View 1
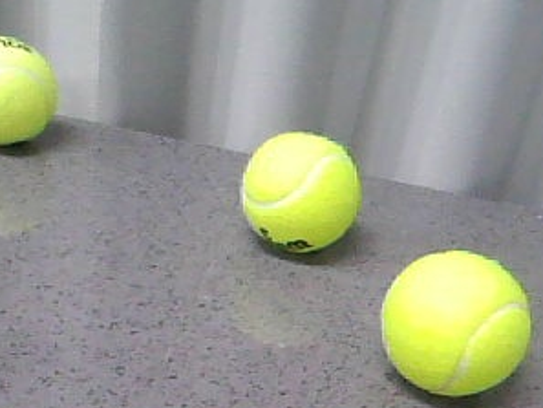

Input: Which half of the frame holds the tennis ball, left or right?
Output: Right.
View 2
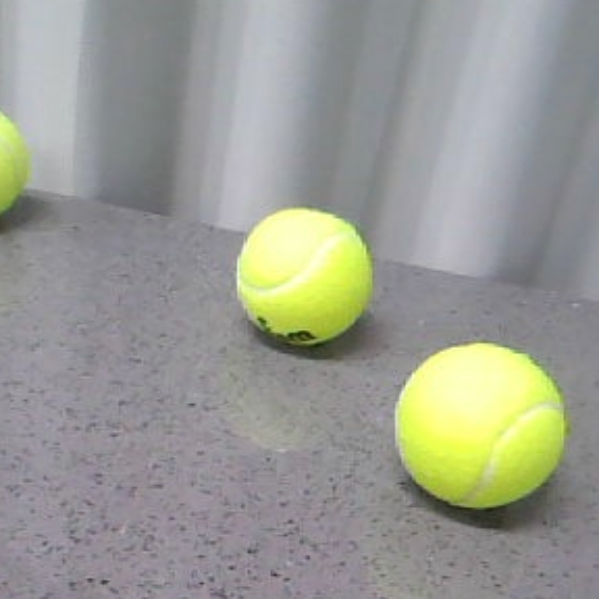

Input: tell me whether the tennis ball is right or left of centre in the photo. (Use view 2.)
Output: Right.
